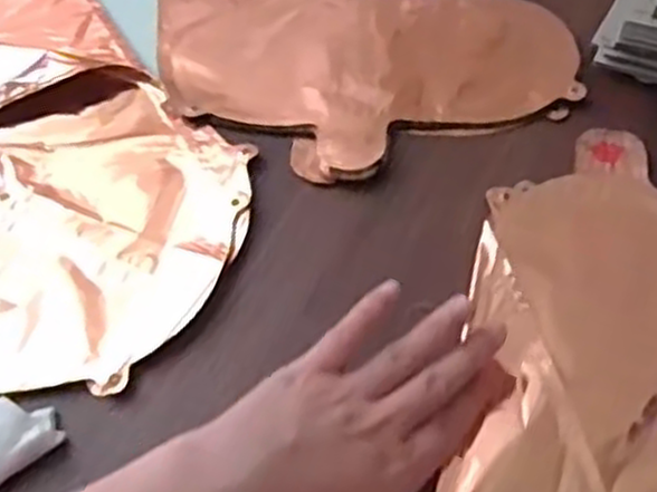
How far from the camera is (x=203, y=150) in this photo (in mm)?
502

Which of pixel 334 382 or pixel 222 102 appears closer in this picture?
pixel 334 382

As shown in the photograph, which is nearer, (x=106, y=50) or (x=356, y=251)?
(x=356, y=251)

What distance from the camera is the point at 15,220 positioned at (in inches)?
19.09

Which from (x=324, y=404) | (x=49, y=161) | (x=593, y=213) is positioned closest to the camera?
(x=324, y=404)

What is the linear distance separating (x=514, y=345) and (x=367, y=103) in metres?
0.18

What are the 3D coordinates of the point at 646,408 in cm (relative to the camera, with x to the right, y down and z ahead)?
(14.3, 7.3, 38.5)

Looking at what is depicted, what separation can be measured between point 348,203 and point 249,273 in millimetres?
69

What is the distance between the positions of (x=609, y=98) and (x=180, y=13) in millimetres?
293

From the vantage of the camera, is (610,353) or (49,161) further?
(49,161)

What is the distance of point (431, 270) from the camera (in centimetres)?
44.5

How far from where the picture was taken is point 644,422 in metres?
0.39

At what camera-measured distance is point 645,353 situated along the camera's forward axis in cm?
40.5

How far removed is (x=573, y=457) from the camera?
383 millimetres

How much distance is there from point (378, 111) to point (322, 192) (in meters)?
0.07

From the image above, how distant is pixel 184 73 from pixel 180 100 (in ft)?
0.09

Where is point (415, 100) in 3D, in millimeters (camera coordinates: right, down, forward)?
(53, -89, 510)

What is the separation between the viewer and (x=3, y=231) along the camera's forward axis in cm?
48.0

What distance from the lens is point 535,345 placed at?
0.42m

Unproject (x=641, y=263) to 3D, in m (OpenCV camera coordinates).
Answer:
(0.162, 0.009, 0.433)

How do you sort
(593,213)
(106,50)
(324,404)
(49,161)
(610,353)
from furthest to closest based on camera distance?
(106,50)
(49,161)
(593,213)
(610,353)
(324,404)

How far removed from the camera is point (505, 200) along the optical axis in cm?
46.4

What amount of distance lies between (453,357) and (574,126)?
17.8 cm
